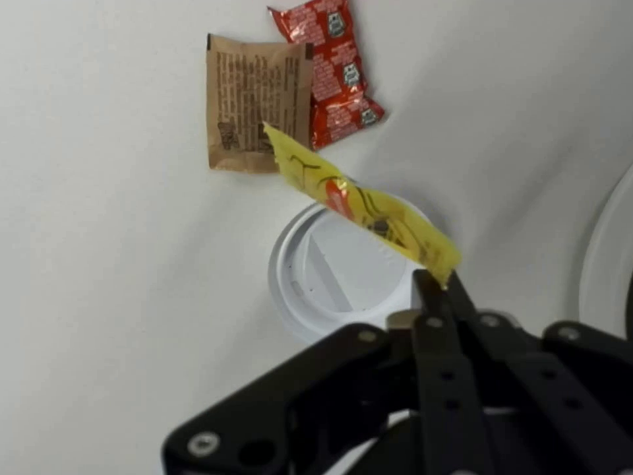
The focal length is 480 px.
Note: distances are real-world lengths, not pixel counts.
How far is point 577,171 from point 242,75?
0.189 m

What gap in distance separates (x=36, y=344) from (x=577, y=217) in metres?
0.310

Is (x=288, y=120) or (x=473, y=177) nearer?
(x=288, y=120)

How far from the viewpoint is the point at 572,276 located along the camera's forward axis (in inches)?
11.28

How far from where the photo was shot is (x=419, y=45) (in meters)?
0.234

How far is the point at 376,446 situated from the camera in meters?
0.088

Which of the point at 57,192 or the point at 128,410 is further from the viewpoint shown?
the point at 128,410

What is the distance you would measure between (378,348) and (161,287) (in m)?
0.180

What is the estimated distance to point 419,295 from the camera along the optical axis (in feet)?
0.486

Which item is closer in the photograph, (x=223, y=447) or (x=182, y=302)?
(x=223, y=447)

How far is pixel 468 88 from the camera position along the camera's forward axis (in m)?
0.243

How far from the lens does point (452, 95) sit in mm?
244

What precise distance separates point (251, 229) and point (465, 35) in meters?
0.146

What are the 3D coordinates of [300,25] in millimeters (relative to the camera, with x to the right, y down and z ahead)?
(-7, -96, 220)

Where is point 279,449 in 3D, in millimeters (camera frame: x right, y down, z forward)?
(-6, 38, 87)

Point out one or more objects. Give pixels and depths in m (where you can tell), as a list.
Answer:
- white lid (347,270): 0.268 m
- yellow sauce package (364,208)
- red packet (333,72): 0.227 m

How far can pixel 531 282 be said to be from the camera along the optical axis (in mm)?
285

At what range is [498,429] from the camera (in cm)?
8.9
